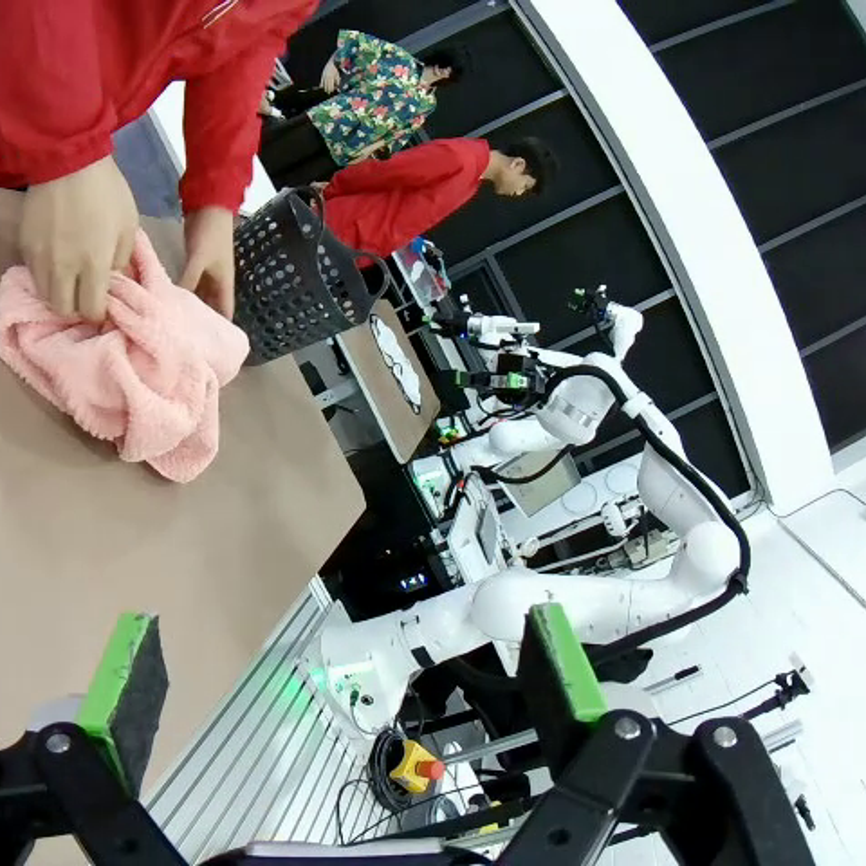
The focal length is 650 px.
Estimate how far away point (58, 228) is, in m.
0.470
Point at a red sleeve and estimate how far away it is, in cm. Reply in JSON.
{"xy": [53, 116], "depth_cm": 41.6}
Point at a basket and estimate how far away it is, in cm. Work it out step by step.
Pixel: (302, 293)
Edges: (270, 203), (326, 336)
Apparent size = sqrt((326 - 270)**2 + (336 - 203)**2) = 144 px
True size ~ 21.0 cm
Depth = focal length * true size / apparent size = 650 * 21.0 / 144 = 94.8 cm
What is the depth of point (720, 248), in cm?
387.0
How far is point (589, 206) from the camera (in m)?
4.325
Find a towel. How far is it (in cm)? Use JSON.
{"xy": [138, 377], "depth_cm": 54.9}
